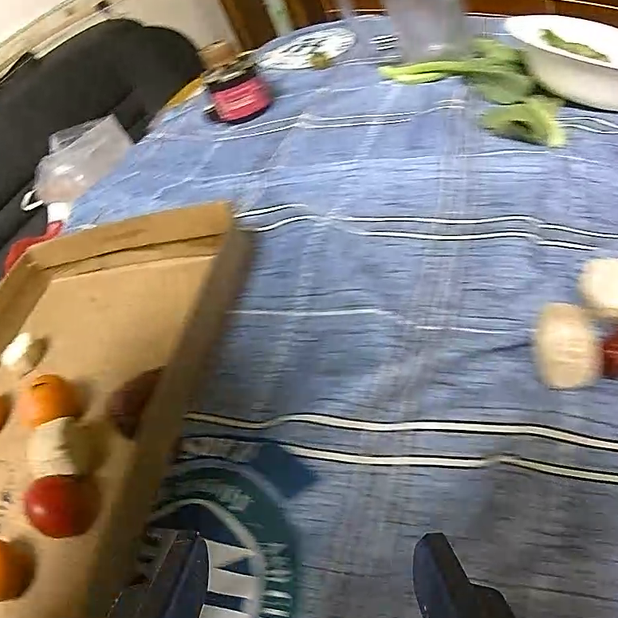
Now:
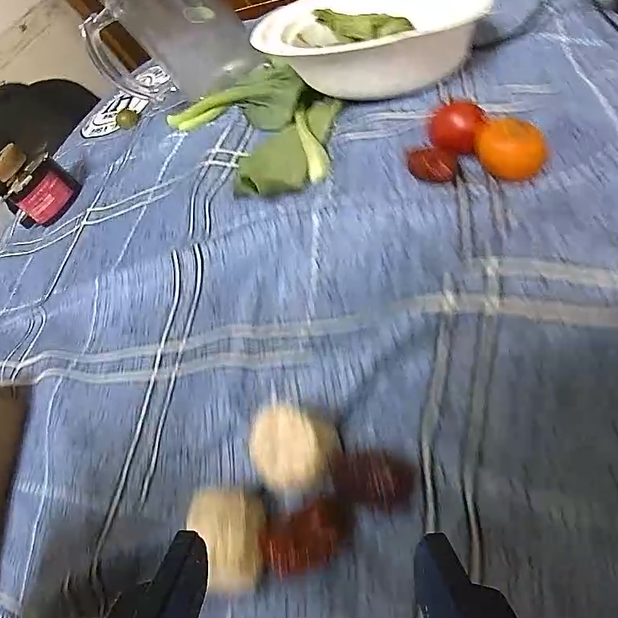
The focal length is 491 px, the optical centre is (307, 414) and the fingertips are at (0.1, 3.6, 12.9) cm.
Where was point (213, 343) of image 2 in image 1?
[508, 222]
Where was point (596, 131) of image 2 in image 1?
out of view
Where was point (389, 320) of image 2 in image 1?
out of view
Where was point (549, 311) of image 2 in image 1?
out of view
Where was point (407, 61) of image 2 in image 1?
out of view
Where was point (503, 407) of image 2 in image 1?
out of view
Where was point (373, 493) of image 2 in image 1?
out of view
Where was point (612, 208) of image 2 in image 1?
out of view
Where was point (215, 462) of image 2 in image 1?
[527, 301]
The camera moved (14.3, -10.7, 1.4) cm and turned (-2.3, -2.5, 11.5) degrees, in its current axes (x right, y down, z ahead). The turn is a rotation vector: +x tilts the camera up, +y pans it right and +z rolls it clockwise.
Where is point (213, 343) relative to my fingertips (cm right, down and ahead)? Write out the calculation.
Same point in image 1: (508, 222)
Lens distortion: too large to triangulate
Depth by eye ≈ 22.8 cm
Right of the camera = (x − centre x) × depth ÷ focal length = (213 − 307) × 22.8 ÷ 491 = -4.4 cm
Down from the camera = (y − centre y) × depth ÷ focal length = (343 − 414) × 22.8 ÷ 491 = -3.3 cm
From the fingertips = (right, down, depth) − fingertips = (-4.4, -3.3, 22.8) − (0.1, 3.6, 12.9) = (-4.5, -6.9, 9.9) cm
Between the fingers? no
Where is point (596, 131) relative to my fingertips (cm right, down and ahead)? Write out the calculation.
Same point in image 1: out of view, so can't triangulate
Depth by eye ≈ 16.5 cm
Right of the camera ≈ 13.0 cm
Down from the camera ≈ -12.7 cm
From the fingertips = (right, down, depth) − fingertips = (13.0, -12.7, 16.5) − (0.1, 3.6, 12.9) = (12.9, -16.3, 3.6) cm
Between the fingers? no
